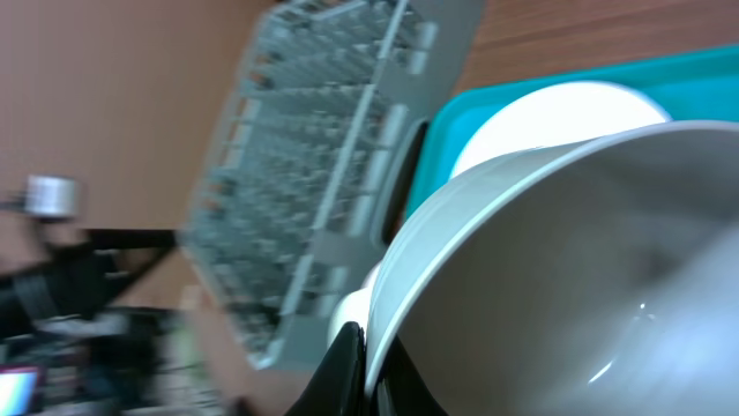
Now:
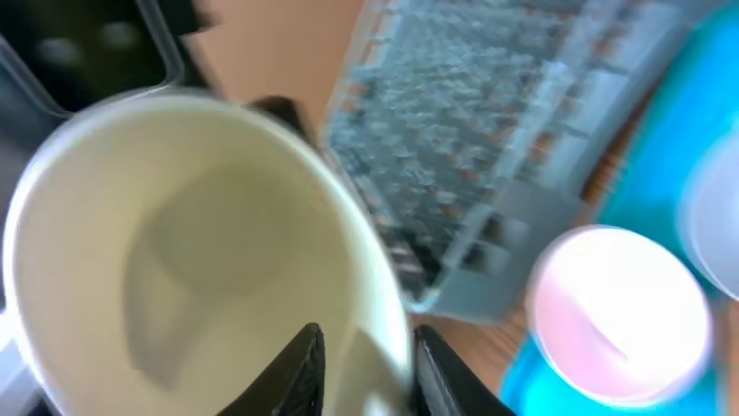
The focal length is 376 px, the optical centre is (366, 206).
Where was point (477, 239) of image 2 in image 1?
[307, 286]
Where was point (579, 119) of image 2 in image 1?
[367, 182]
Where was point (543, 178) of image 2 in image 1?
[351, 228]
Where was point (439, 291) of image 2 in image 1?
[282, 340]
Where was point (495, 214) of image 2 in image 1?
[319, 263]
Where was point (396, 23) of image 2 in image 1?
[248, 131]
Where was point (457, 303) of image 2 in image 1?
[301, 349]
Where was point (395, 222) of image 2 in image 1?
[252, 298]
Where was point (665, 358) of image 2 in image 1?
hidden
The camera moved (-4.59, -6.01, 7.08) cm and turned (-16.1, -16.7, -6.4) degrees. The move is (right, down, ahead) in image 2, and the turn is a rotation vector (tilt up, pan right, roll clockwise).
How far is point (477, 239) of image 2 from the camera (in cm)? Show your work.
Same point in image 1: (307, 286)
Lens distortion: small
Without the rotation = (307, 286) rotated by (16.1, 16.7, 6.4) degrees = (415, 178)
Parallax in x = 415 - 477 = -62 px
Pixels from centre = 415 - 366 = 49 px
Depth = (focal length * move right - pixels from centre * move ahead) / parallax = (376 * (-4.59) - 49 * 7.08) / (-62) = (-1725.84 - 346.92) / (-62) = -2072.76 / (-62) = 33.4 cm
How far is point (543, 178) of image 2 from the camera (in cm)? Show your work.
Same point in image 1: (351, 228)
Lens distortion: small
Without the rotation = (351, 228) rotated by (16.1, 16.7, 6.4) degrees = (468, 124)
Parallax in x = 468 - 543 = -75 px
Pixels from centre = 468 - 366 = 102 px
Depth = (focal length * move right - pixels from centre * move ahead) / parallax = (376 * (-4.59) - 102 * 7.08) / (-75) = (-1725.84 - 722.16) / (-75) = -2448 / (-75) = 32.6 cm
